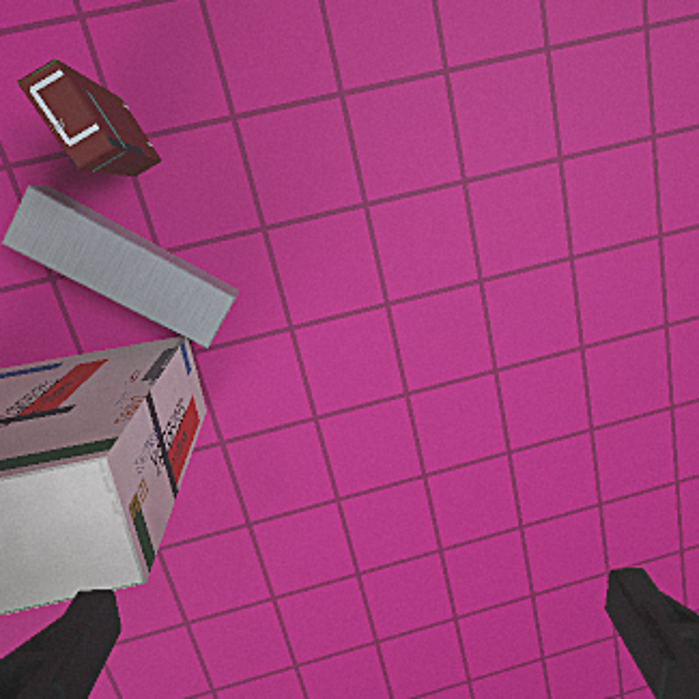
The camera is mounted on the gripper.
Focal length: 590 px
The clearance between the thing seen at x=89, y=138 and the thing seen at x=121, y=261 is 1.0 inches.
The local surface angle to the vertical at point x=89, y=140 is 90 deg.
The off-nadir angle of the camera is 16 deg.
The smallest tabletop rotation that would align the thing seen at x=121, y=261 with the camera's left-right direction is 31 deg.
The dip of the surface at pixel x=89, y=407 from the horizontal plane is 90 deg.
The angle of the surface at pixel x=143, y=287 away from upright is 90 deg.
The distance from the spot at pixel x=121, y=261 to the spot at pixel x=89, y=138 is 3.2 inches.
